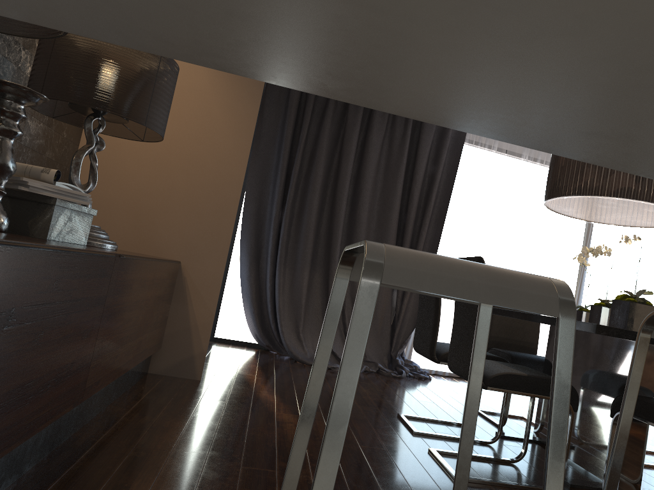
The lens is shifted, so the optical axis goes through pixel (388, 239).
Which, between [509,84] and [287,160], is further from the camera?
[287,160]

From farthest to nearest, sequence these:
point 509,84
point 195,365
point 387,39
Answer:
point 195,365 > point 509,84 > point 387,39

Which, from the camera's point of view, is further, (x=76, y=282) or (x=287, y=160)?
(x=287, y=160)

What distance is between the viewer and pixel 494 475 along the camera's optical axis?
2577mm

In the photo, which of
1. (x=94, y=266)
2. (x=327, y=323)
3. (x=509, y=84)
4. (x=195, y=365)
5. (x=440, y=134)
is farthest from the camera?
(x=440, y=134)

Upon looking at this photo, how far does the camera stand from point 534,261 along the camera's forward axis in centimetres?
612

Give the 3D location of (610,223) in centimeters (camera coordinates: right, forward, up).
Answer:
(140, 356, 10)

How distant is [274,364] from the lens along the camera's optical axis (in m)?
4.52

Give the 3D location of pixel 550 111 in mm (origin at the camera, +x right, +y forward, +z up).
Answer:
(184, 638, 145)

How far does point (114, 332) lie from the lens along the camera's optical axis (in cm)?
220

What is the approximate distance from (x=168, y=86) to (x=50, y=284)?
4.76 feet

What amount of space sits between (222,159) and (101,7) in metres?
3.02

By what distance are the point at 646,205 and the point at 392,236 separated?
284cm

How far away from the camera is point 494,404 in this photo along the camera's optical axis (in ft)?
15.0

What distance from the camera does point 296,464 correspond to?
1.13 meters

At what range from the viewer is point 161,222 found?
3.41 m

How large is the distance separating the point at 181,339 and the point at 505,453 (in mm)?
1996

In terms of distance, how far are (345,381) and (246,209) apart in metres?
4.52

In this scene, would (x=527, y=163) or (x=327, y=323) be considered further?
(x=527, y=163)

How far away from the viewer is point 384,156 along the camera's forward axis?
5522 millimetres

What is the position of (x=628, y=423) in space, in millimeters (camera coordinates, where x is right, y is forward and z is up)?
(541, 1268, -416)

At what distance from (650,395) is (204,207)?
2.69m

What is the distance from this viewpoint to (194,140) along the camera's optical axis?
3.48 meters
